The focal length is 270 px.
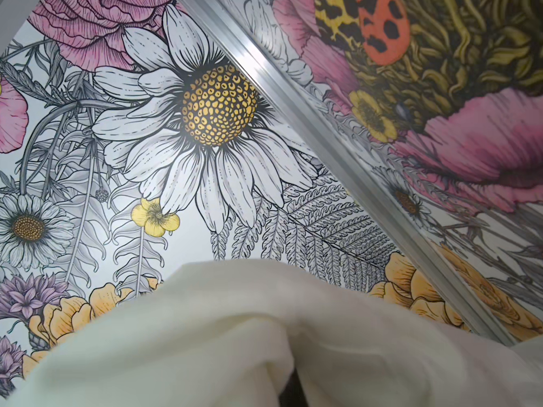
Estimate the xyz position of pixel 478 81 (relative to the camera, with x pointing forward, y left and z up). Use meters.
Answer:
(0.138, -0.104, 0.057)

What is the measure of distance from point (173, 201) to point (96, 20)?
0.245 m

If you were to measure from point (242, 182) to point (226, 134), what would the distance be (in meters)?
0.070

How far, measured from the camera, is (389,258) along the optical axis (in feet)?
1.479

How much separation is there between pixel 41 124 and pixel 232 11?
30.3 cm

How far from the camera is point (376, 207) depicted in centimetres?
40.2

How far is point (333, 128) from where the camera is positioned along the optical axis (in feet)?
1.212

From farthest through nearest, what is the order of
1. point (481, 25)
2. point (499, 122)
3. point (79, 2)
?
point (79, 2) → point (499, 122) → point (481, 25)

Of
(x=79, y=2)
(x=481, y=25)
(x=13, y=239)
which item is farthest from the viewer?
(x=13, y=239)

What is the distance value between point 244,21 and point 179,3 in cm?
10.5

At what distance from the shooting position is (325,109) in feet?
1.106

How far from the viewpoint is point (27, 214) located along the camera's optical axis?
16.08 inches

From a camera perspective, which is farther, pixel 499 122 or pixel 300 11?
pixel 300 11

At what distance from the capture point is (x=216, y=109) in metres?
0.395

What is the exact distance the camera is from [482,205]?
219mm

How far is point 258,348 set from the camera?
3.25 inches

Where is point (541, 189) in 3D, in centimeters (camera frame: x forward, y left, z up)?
(15.7, -15.7, 0.8)

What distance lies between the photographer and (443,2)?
4.83 inches

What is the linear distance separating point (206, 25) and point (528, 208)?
38.8 centimetres

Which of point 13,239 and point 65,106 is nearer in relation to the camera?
point 65,106

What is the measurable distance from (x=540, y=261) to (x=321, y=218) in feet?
0.848

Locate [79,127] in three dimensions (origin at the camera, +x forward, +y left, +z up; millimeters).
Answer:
(391, 274, 101)
